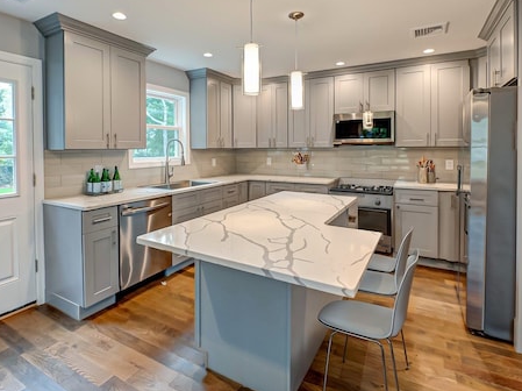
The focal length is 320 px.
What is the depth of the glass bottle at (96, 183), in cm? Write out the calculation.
Edge pixels: (94, 169), (96, 195)
Physical span ≈ 24.9 cm
Span in pixels = sqrt((96 - 94)^2 + (195 - 169)^2) = 26 px
Distance from the camera = focal length * physical span / span in pixels = 320 * 24.9 / 26 = 306.5 cm
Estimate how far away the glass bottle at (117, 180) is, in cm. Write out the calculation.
Edge pixels: (116, 165), (117, 192)
Physical span ≈ 27.7 cm
Span in pixels = sqrt((117 - 116)^2 + (192 - 165)^2) = 27 px
Distance from the camera = focal length * physical span / span in pixels = 320 * 27.7 / 27 = 328.3 cm
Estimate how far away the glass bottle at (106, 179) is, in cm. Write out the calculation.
Edge pixels: (104, 167), (106, 193)
Physical span ≈ 26.1 cm
Span in pixels = sqrt((106 - 104)^2 + (193 - 167)^2) = 26 px
Distance from the camera = focal length * physical span / span in pixels = 320 * 26.1 / 26 = 321.2 cm
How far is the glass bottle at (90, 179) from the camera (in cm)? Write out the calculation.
Edge pixels: (91, 168), (89, 194)
Physical span ≈ 25.5 cm
Span in pixels = sqrt((91 - 89)^2 + (194 - 168)^2) = 26 px
Distance from the camera = focal length * physical span / span in pixels = 320 * 25.5 / 26 = 313.8 cm
